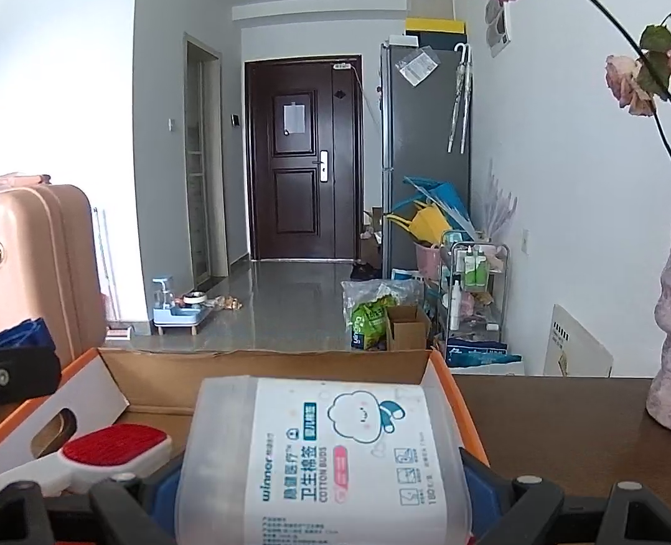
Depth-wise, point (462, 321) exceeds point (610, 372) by 1.01 m.
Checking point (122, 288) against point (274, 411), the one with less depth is point (274, 411).
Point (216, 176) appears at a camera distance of 3.90 m.
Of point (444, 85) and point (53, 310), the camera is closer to point (53, 310).
